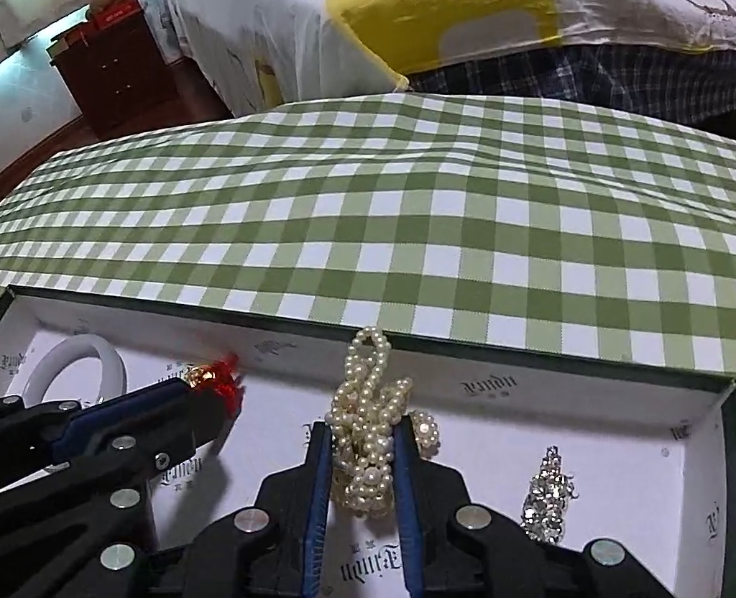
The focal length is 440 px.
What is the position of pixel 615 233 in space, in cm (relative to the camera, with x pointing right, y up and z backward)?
(10.9, 3.0, -17.1)

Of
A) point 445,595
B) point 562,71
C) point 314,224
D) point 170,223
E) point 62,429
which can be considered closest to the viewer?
point 445,595

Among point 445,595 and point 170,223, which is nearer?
point 445,595

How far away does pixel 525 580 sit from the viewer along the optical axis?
2.24 inches

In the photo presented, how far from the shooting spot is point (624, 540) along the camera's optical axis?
4.10 inches

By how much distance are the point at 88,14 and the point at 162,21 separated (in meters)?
0.387

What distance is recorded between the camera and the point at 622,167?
23.7 centimetres

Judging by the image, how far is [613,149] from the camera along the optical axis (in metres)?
0.250

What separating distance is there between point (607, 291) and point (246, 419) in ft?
0.495

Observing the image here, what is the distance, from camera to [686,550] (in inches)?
3.65

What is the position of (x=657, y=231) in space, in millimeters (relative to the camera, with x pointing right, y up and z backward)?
(130, 32, -167)

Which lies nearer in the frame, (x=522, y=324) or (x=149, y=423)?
(x=149, y=423)

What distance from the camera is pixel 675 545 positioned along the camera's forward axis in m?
0.098

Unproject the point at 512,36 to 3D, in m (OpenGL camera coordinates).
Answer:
(0.130, 0.240, -0.333)

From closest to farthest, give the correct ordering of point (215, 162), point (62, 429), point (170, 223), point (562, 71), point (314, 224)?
1. point (62, 429)
2. point (314, 224)
3. point (170, 223)
4. point (215, 162)
5. point (562, 71)

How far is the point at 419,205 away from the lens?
0.194 meters

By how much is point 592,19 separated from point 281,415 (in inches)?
18.33

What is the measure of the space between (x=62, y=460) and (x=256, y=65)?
54.7 centimetres

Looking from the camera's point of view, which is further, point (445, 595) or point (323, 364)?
point (323, 364)

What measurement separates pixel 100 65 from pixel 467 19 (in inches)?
73.95

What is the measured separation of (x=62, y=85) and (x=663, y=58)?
2461 millimetres

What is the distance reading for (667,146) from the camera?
0.811 feet

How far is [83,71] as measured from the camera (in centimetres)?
144.1
